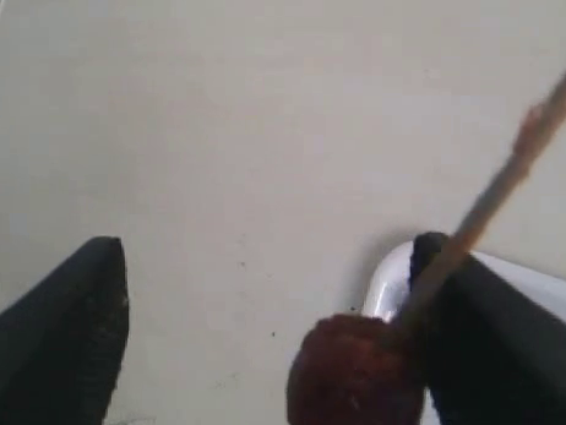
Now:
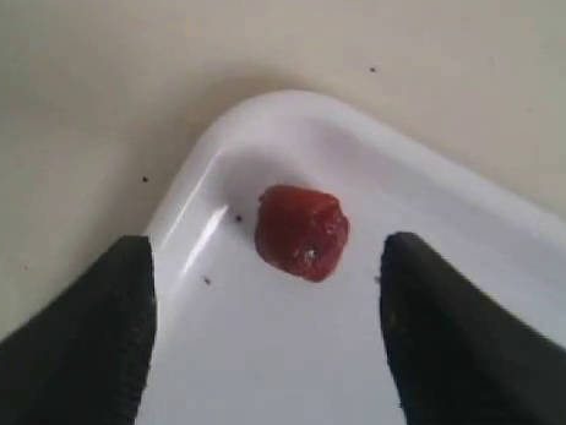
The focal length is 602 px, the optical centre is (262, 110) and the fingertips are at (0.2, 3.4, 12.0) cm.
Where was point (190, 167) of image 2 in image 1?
[371, 294]
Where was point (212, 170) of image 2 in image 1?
[384, 295]
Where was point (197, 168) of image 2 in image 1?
[375, 295]
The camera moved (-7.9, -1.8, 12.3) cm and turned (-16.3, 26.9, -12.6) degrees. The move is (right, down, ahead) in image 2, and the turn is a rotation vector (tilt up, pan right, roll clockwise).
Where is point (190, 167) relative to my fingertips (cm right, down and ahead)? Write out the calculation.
Same point in image 1: (371, 294)
Lens distortion: small
With the camera's turn undone = (371, 294) rotated by (16.3, -26.9, 12.6) degrees = (60, 106)
Parallax in x = 60 - 190 = -130 px
Pixels from centre = 60 - 262 = -202 px
Depth = (focal length * move right - pixels from centre * move ahead) / parallax = (602 * (-7.9) - (-202) * 12.3) / (-130) = (-4755.8 - (-2484.6)) / (-130) = -2271.2 / (-130) = 17.5 cm
Right of the camera = (x - centre x) * depth / focal length = (190 - 262) * 17.5 / 602 = -2.1 cm
Down from the camera = (y - centre y) * depth / focal length = (167 - 110) * 17.5 / 602 = 1.7 cm
From the fingertips = (right, down, depth) - fingertips = (-2.1, 1.7, 17.5) - (0.2, 3.4, 12.0) = (-2.3, -1.7, 5.5) cm
Is that point where the fingertips would close? no
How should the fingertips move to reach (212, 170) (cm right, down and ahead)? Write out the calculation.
Same point in image 1: (384, 295)
Lens distortion: small
With the camera's turn undone = (384, 295) rotated by (16.3, -26.9, 12.6) degrees = (73, 109)
Parallax in x = 73 - 212 = -139 px
Pixels from centre = 73 - 262 = -189 px
Depth = (focal length * move right - pixels from centre * move ahead) / parallax = (602 * (-7.9) - (-189) * 12.3) / (-139) = (-4755.8 - (-2324.7)) / (-139) = -2431.1 / (-139) = 17.5 cm
Right of the camera = (x - centre x) * depth / focal length = (212 - 262) * 17.5 / 602 = -1.5 cm
Down from the camera = (y - centre y) * depth / focal length = (170 - 110) * 17.5 / 602 = 1.7 cm
From the fingertips = (right, down, depth) - fingertips = (-1.5, 1.7, 17.5) - (0.2, 3.4, 12.0) = (-1.7, -1.7, 5.5) cm
Is that point where the fingertips would close? no
